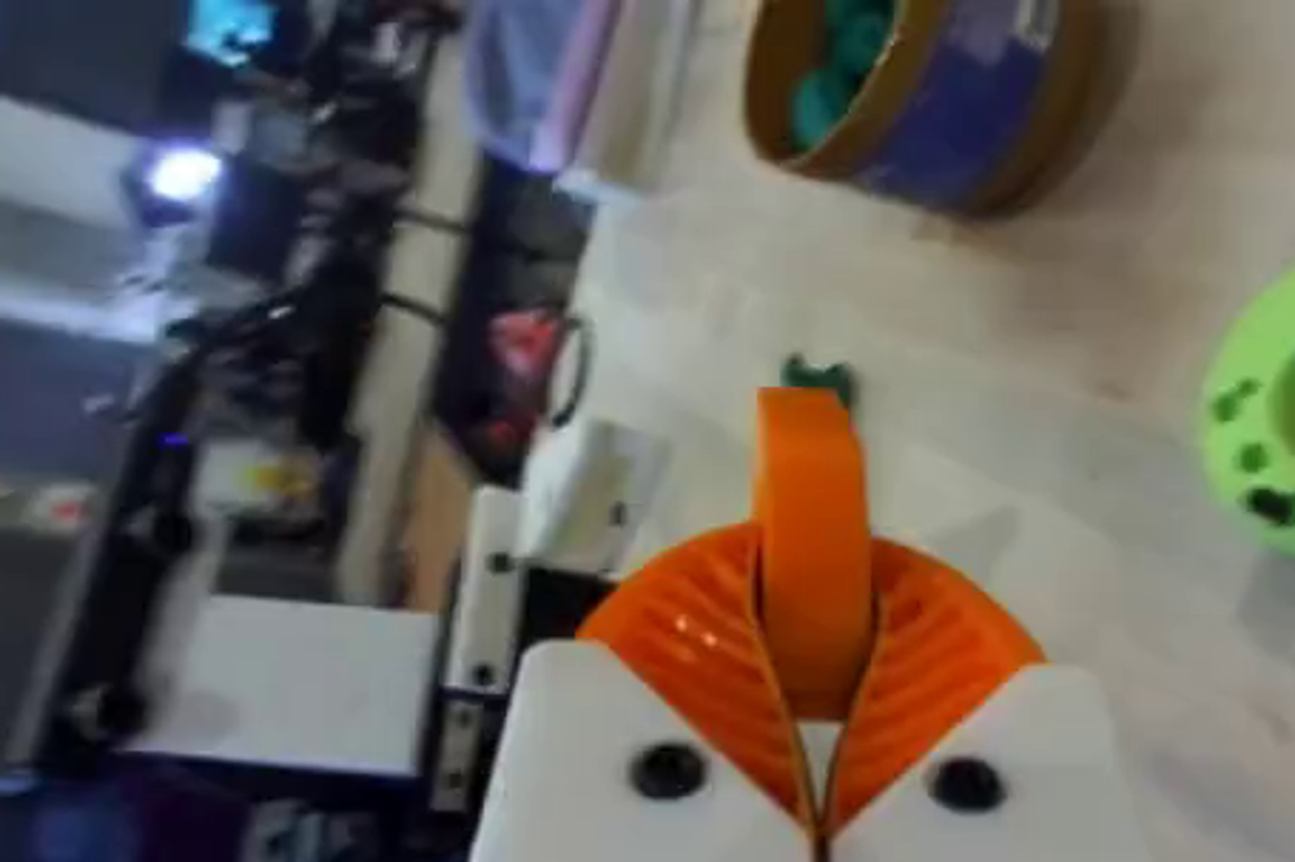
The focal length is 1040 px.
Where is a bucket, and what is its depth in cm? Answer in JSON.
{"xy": [954, 132], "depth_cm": 40.3}
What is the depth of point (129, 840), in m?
1.949
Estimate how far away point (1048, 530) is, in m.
0.400
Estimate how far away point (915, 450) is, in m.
0.481
